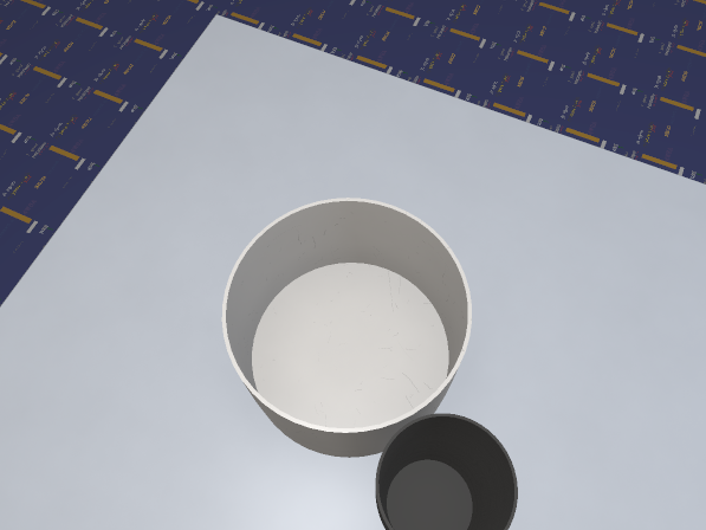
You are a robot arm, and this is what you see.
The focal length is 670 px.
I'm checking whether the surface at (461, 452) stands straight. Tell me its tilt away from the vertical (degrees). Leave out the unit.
5

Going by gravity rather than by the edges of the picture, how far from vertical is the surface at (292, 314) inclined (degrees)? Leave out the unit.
90

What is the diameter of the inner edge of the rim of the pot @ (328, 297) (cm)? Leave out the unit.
15.6

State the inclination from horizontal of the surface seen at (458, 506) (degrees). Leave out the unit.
0

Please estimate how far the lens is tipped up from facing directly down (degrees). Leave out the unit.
25

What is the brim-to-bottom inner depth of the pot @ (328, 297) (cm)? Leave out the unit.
9.9

